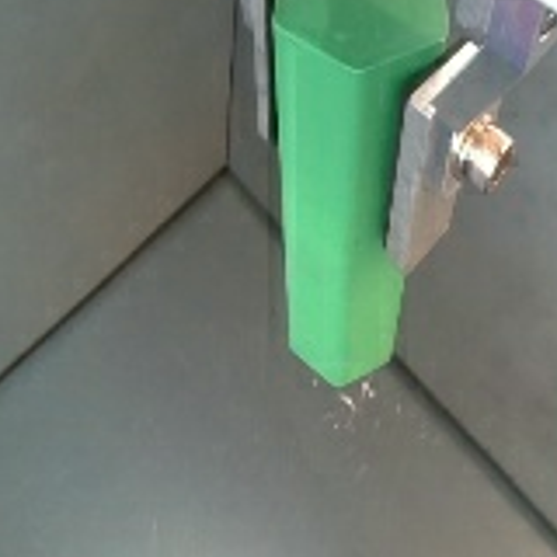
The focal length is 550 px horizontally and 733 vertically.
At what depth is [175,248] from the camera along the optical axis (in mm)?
429

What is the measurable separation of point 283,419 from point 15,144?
226 mm

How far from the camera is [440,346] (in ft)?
1.184

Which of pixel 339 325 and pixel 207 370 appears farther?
pixel 207 370

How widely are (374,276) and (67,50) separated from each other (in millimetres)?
306

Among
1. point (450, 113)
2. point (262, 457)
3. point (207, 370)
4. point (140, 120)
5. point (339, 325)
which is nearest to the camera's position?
point (450, 113)

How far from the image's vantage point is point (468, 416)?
352 mm

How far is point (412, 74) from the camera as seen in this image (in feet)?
0.388

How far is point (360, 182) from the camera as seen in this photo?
131mm

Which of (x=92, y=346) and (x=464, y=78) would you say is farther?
(x=92, y=346)

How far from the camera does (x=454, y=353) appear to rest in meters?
0.356

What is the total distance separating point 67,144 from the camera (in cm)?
38.8

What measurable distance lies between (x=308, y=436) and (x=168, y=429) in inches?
3.67

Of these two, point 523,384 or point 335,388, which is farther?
point 335,388

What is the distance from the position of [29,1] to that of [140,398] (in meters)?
0.211

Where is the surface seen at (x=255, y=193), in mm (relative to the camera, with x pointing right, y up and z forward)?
(-17, 51, 441)

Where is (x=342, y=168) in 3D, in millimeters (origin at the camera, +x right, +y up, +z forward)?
(15, 20, 129)

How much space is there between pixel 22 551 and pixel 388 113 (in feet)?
1.056

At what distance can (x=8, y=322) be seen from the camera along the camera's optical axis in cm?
37.9

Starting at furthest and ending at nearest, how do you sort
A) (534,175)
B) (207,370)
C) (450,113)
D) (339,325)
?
1. (207,370)
2. (534,175)
3. (339,325)
4. (450,113)

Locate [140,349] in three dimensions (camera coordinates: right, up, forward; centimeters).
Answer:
(-9.7, -3.8, 39.5)

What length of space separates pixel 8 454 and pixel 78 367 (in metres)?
0.059

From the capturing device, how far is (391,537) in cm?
33.7
